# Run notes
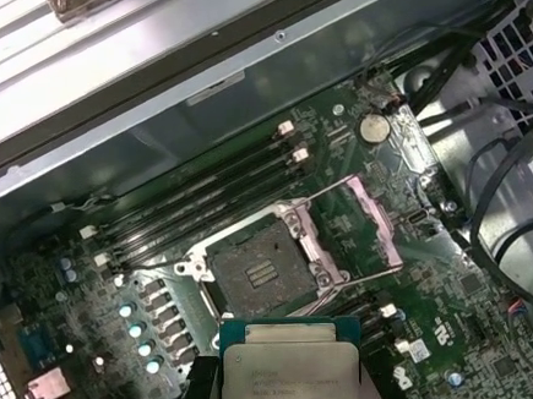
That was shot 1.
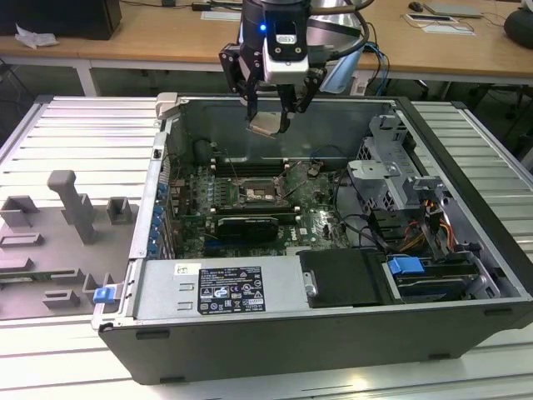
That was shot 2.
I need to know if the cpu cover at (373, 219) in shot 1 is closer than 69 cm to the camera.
Yes
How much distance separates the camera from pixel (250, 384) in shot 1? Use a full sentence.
As far as I can tell, pixel (250, 384) in shot 1 is 15.2 cm from the camera.
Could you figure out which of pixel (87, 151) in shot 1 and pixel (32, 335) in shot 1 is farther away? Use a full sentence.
Given pixel (87, 151) in shot 1 and pixel (32, 335) in shot 1, the farther one from the lens is pixel (32, 335) in shot 1.
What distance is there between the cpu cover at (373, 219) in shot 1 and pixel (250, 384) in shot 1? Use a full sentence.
The vector from the cpu cover at (373, 219) in shot 1 to pixel (250, 384) in shot 1 has a length of 19.9 cm.
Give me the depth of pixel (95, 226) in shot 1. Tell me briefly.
Pixel (95, 226) in shot 1 sits 32.0 cm from the camera.
